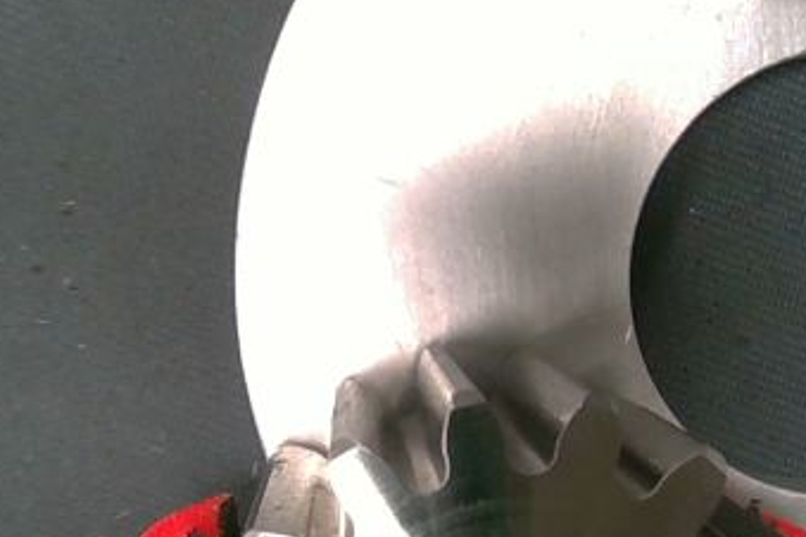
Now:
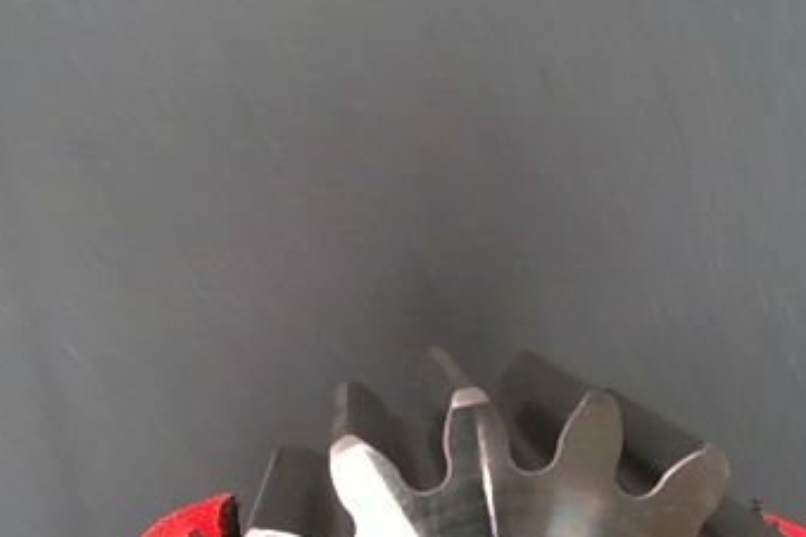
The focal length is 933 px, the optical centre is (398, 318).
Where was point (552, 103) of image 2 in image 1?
out of view
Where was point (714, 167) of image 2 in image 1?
out of view
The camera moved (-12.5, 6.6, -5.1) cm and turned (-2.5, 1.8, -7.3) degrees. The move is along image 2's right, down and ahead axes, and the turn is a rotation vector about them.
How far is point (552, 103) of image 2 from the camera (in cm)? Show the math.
In image 1: out of view, so can't triangulate
Estimated depth ≈ 16.6 cm
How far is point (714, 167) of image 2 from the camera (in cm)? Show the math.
In image 1: out of view, so can't triangulate
Estimated depth ≈ 16.9 cm
